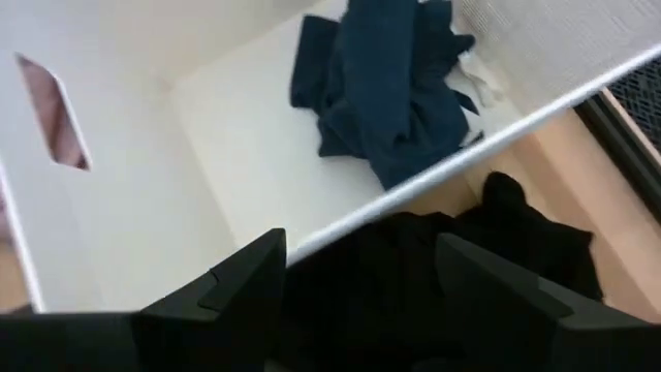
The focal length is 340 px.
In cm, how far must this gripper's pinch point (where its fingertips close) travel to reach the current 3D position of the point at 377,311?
15.2

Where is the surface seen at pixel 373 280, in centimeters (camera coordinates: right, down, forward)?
(3.1, 6.9, 25.2)

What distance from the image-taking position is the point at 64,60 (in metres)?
0.237

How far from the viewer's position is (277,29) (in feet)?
1.341

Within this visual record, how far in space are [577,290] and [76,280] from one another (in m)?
0.295

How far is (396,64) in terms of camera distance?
28.9 cm

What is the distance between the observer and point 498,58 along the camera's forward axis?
1.131ft

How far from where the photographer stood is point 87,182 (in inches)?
7.66

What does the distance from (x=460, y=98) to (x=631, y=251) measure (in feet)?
0.724

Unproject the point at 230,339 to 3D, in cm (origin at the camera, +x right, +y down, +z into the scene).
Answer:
(-1.9, 2.8, 6.2)

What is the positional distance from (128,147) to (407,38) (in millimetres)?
248

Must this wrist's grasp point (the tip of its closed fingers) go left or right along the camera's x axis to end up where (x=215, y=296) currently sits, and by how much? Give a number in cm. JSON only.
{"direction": "left", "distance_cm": 3.3}

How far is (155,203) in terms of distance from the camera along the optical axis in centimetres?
25.0

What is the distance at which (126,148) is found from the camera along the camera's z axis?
0.252 m

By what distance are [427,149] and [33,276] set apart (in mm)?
253

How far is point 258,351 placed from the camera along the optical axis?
0.259 ft

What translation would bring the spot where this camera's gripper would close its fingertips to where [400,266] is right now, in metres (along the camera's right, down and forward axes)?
(0.040, 0.039, 0.138)

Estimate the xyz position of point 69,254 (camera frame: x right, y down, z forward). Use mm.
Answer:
(-124, 32, 157)

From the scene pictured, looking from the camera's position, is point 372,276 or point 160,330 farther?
point 372,276

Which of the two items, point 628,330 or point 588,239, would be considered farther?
point 588,239

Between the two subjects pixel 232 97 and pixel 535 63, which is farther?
pixel 232 97

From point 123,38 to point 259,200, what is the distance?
208 mm

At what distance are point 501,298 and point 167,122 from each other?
36.2 centimetres

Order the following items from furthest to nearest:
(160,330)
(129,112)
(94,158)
(129,112), (94,158), (160,330)

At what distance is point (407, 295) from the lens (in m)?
0.235

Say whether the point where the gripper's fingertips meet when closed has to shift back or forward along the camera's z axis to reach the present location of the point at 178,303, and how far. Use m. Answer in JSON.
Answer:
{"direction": "back", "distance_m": 0.049}

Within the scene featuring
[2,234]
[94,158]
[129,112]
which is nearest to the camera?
[94,158]
